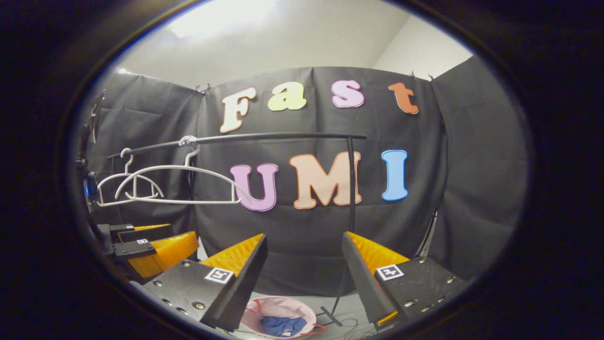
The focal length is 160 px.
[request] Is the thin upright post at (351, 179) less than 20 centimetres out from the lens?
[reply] No
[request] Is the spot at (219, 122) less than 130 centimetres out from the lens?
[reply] Yes
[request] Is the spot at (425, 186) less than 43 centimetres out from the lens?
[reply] No
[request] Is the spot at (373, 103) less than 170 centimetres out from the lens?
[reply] Yes
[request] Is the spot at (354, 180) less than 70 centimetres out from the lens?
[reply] Yes
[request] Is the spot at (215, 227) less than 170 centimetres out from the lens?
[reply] Yes
